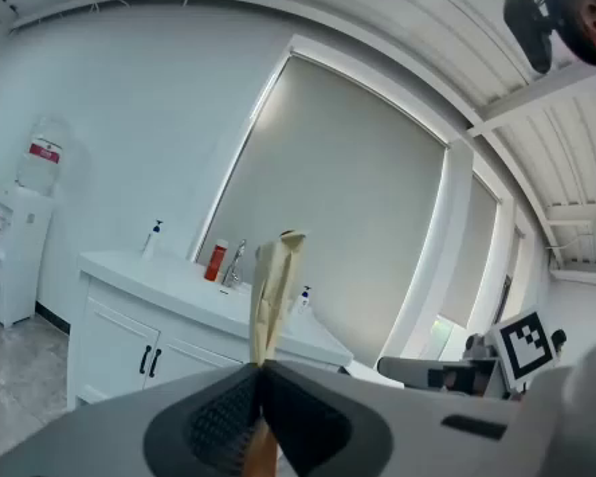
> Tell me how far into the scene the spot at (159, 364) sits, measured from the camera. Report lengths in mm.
About 487 mm.
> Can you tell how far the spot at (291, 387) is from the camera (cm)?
About 7.5 cm.
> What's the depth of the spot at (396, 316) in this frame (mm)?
About 1525 mm.
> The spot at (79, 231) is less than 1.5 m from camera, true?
Yes.
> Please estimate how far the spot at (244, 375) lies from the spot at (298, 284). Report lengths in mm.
About 1233 mm.
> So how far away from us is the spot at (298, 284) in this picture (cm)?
About 129.1 cm.
